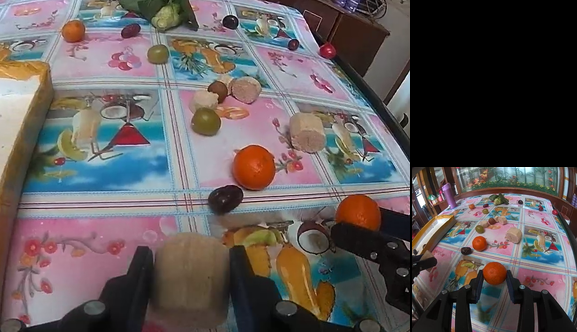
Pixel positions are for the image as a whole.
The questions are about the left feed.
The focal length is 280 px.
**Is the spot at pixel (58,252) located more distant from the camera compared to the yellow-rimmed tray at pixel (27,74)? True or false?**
false

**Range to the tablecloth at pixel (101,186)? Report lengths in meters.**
0.197 meters

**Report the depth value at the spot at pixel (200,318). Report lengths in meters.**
0.099 meters

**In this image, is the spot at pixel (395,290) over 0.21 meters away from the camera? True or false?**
false

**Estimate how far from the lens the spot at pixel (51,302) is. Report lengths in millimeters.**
135 millimeters

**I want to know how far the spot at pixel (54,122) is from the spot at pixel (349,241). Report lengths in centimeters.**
25.4 centimeters

